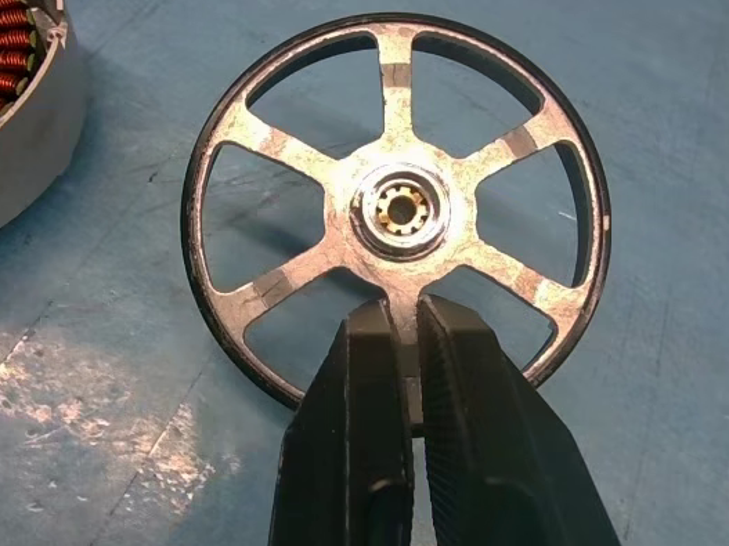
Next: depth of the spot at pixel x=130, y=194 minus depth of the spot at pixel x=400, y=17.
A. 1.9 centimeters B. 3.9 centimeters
B. 3.9 centimeters
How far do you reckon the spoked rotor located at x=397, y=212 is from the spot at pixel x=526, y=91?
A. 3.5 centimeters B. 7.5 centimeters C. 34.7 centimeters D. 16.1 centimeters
A. 3.5 centimeters
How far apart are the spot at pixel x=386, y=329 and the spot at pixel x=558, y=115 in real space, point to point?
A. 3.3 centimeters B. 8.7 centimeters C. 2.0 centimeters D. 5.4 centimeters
D. 5.4 centimeters
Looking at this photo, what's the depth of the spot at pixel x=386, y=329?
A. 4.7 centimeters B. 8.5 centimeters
B. 8.5 centimeters
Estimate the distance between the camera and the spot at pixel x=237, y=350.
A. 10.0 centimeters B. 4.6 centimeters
A. 10.0 centimeters
